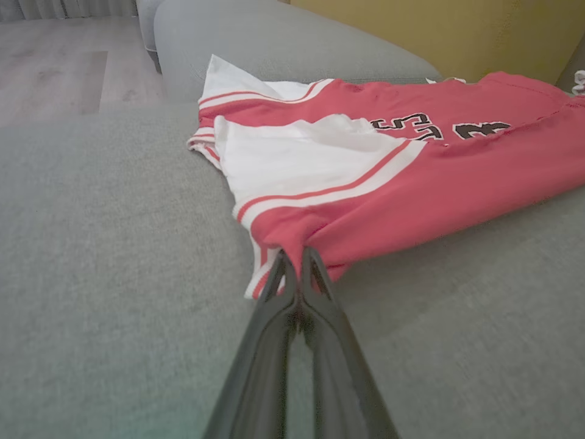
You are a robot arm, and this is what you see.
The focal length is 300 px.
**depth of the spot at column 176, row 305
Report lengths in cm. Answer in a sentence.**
Along the camera's viewing axis, the spot at column 176, row 305 is 12.4 cm out.

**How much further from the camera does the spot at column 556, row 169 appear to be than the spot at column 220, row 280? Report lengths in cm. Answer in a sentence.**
From the camera, the spot at column 556, row 169 is more distant than the spot at column 220, row 280 by 7.2 cm.

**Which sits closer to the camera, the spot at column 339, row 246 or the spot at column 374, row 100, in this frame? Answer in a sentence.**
In the comparison between the spot at column 339, row 246 and the spot at column 374, row 100, the closer to the camera is the spot at column 339, row 246.

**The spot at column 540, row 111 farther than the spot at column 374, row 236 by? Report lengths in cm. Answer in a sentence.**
Compared with the spot at column 374, row 236, the spot at column 540, row 111 is farther from the lens by 16.3 cm.

